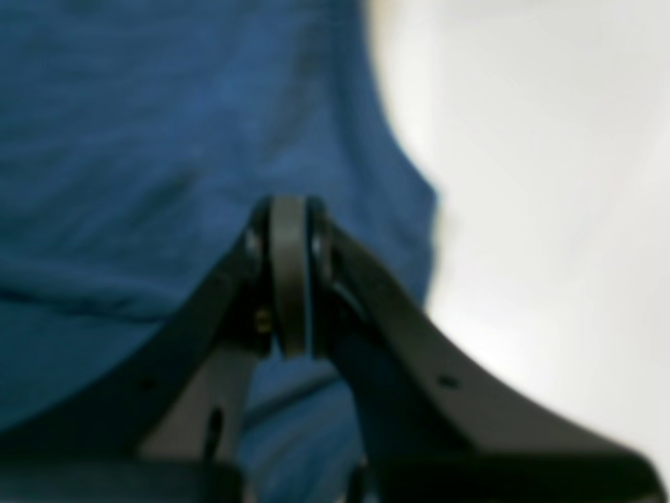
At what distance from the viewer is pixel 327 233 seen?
0.311 ft

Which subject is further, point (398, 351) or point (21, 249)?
point (21, 249)

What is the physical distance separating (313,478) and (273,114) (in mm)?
176

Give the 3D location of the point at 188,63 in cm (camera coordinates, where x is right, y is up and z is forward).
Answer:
(-7.4, 9.5, 18.6)

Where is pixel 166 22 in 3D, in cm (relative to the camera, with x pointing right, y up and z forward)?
(-8.5, 11.5, 18.5)

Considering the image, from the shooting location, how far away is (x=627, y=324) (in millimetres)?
203

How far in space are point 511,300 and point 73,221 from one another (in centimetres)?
20.9

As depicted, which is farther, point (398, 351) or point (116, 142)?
point (116, 142)

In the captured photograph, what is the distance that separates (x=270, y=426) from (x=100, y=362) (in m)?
0.08

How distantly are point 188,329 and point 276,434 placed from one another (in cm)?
12.7

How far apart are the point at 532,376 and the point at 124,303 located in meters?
0.19

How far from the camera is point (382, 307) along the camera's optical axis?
7.5cm

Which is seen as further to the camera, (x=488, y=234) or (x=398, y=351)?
(x=488, y=234)

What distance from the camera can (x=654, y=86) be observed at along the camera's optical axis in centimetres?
21.9

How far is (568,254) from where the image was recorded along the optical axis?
202 millimetres

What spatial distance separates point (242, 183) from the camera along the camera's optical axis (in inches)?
7.03

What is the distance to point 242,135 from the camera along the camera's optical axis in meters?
0.18

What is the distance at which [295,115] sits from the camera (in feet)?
0.63

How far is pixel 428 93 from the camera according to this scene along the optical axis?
200 millimetres

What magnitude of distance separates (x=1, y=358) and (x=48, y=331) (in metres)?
0.02

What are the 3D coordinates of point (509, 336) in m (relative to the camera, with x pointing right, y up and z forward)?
(0.084, -0.041, 0.194)
